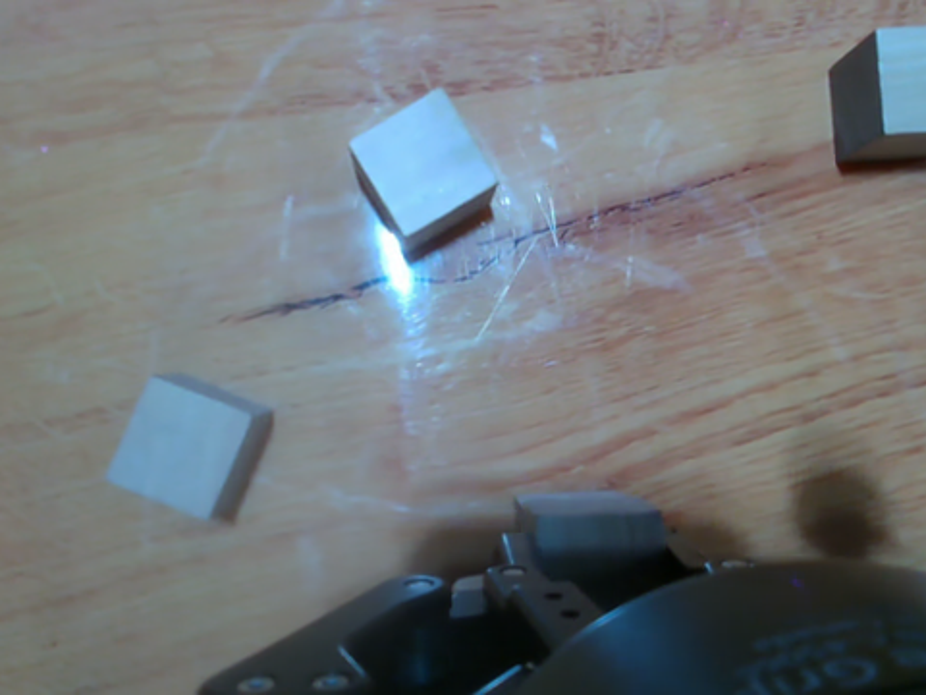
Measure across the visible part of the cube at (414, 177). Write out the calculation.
Real span ≈ 3.1 cm
Endpoints: (373, 202), (474, 141)
Span in the image = √((474 - 373)² + (202 - 141)²) = 118 px
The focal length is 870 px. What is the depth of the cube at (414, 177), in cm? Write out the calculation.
Distance = focal length · real span / span in the image = 870 · 3.1 / 118 = 22.9 cm
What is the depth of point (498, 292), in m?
0.261
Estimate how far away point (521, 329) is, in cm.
26.1
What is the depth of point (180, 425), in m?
0.229
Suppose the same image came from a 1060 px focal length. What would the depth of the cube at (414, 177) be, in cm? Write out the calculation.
Distance = focal length · real span / span in the image = 1060 · 3.1 / 118 = 27.8 cm
